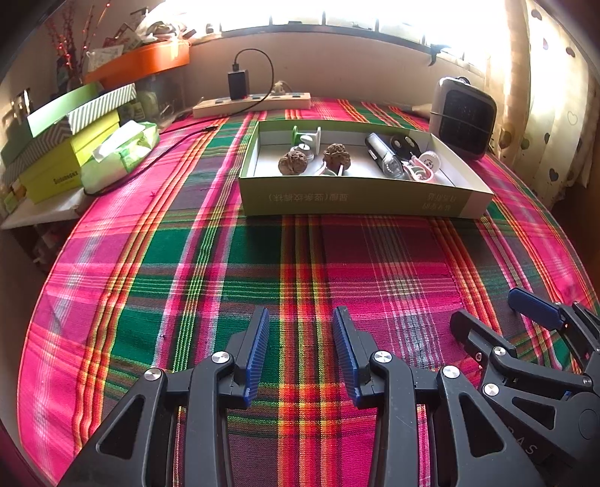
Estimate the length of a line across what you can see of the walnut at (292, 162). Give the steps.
Physical size ≈ 2.7 cm
Endpoints: (278, 163), (307, 162)
Apparent size = √((307 - 278)² + (163 - 162)²) = 29 px
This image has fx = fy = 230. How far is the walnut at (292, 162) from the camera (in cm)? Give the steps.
Distance from the camera = focal length · physical size / apparent size = 230 · 2.7 / 29 = 21.4 cm
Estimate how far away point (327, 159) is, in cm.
20.9
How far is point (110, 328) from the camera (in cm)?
11.4
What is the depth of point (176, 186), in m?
0.217
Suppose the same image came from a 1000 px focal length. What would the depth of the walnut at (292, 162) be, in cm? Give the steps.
Distance from the camera = focal length · physical size / apparent size = 1000 · 2.7 / 29 = 93.1 cm
